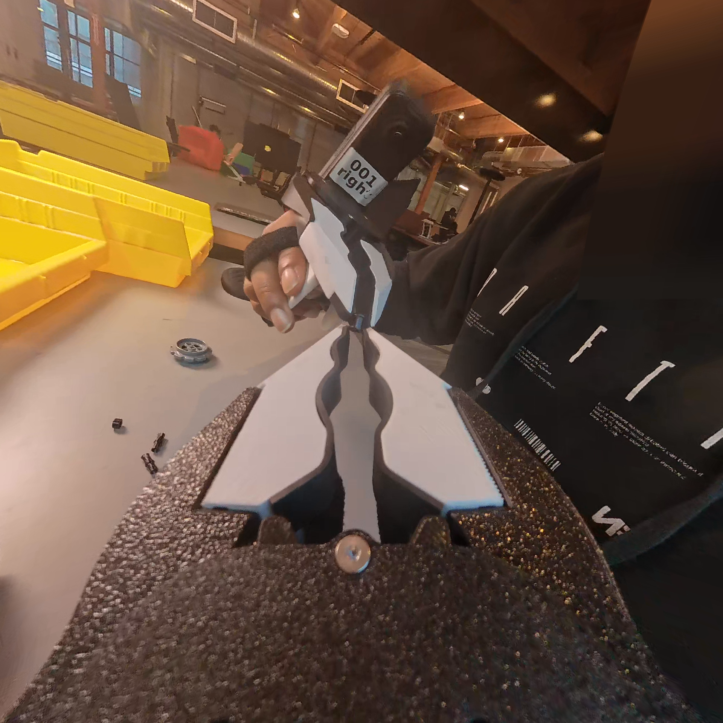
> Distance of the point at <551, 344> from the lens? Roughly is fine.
about 0.26 meters
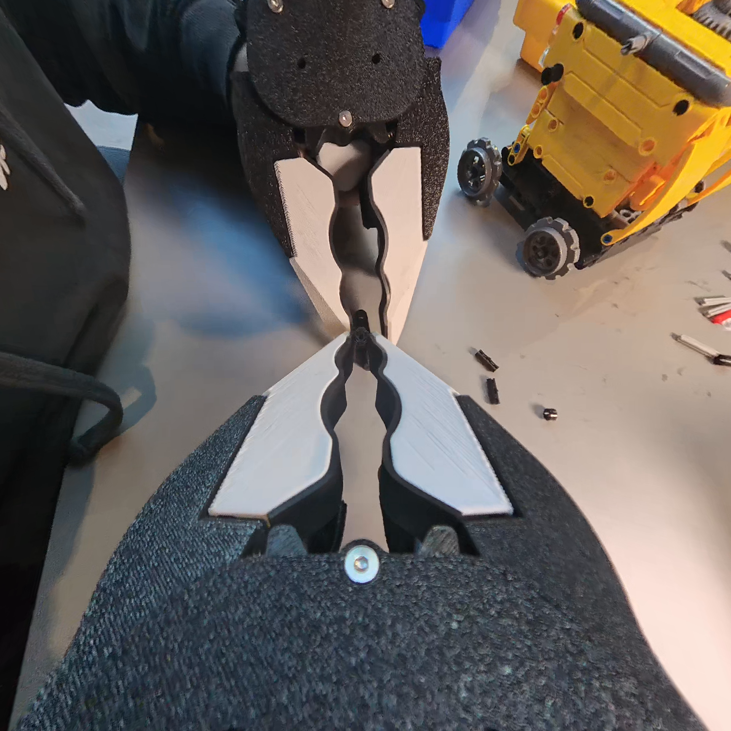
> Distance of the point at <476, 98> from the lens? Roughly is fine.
about 0.29 meters
